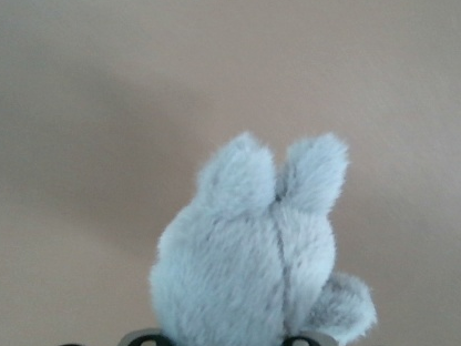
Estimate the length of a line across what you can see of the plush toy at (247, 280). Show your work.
True span ≈ 5.3 cm
Endpoints: (152, 297), (332, 265)
Span in pixels = √((332 − 152)² + (297 − 265)²) = 183 px
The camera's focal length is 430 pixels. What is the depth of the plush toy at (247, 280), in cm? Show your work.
Distance from the camera = focal length × true span / span in pixels = 430 × 5.3 / 183 = 12.5 cm
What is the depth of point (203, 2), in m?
0.265
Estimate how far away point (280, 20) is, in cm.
27.0
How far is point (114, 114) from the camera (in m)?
0.274
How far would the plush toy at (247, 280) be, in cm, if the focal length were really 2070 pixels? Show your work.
Distance from the camera = focal length × true span / span in pixels = 2070 × 5.3 / 183 = 60.0 cm
